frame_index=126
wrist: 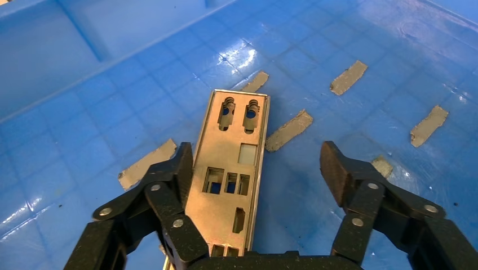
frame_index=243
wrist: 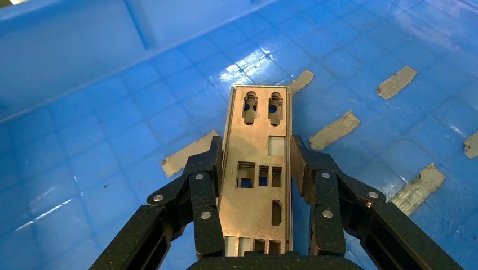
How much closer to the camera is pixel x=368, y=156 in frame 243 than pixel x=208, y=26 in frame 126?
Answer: 73 millimetres
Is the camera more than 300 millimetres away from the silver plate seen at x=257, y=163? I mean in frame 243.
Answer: no
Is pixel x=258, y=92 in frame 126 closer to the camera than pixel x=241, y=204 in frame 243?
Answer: no
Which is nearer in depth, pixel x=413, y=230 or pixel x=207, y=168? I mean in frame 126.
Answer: pixel x=413, y=230
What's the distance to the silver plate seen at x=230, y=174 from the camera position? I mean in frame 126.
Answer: about 160 millimetres
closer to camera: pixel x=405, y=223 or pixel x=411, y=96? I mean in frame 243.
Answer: pixel x=405, y=223
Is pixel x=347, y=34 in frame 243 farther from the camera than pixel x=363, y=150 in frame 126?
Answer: yes
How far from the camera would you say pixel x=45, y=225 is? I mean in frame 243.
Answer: about 153 millimetres
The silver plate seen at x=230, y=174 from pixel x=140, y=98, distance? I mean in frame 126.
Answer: about 104 millimetres
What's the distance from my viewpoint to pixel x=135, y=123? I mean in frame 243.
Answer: about 189 millimetres
